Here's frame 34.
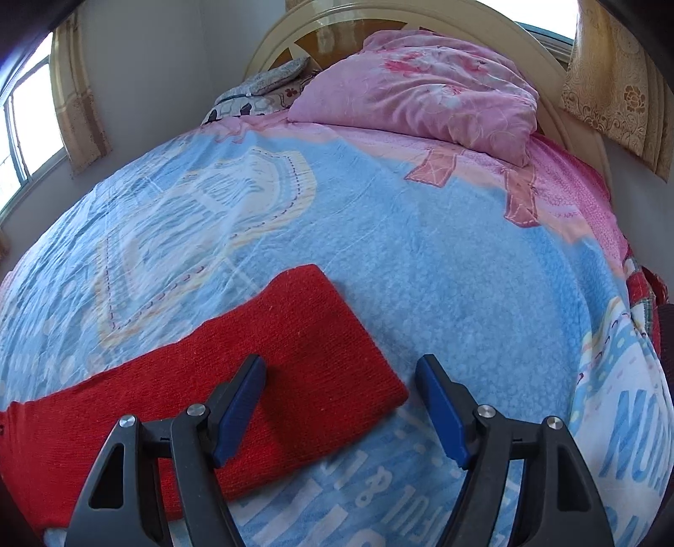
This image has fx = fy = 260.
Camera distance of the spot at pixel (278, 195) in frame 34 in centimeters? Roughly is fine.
approximately 26 cm
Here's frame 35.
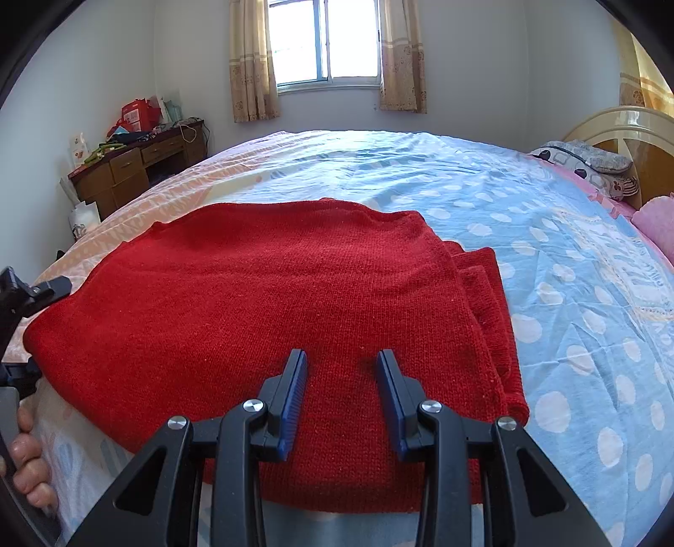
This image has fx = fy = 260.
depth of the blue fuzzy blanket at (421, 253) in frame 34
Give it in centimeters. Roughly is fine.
approximately 18 cm
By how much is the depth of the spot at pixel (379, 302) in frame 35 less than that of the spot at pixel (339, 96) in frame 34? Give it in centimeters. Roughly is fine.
29 cm
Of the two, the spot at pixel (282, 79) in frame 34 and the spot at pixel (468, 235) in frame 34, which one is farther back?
the spot at pixel (282, 79) in frame 34
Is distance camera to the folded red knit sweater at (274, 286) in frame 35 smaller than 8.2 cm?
no
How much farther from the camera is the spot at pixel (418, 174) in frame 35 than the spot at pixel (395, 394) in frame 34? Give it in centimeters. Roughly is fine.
32 cm
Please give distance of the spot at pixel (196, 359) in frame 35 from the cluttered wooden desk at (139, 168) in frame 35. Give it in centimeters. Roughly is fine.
approximately 182 cm
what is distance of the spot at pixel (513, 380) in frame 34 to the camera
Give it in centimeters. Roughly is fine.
approximately 11 cm
